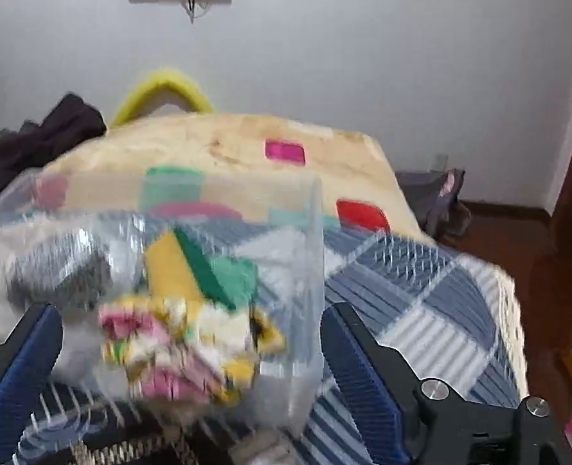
[request] I want to know how far point x=376, y=103 is from the yellow-green sponge located at x=200, y=271. Use cm. Write numbers in words.
[reply] One hundred fifty-six centimetres.
[request] What's the camera depth reading for the yellow-green sponge located at x=200, y=271? Use cm. Write numbers in words.
[reply] Twenty-two centimetres.
[request] The floral cloth located at x=181, y=361 vs the bagged grey knit located at x=65, y=277: is the first one nearer the camera? True or false?
[reply] True.
[request] Give the depth of point x=376, y=103 relative to the camera. Use cm. Write numbers in words.
[reply] One hundred sixty-one centimetres.
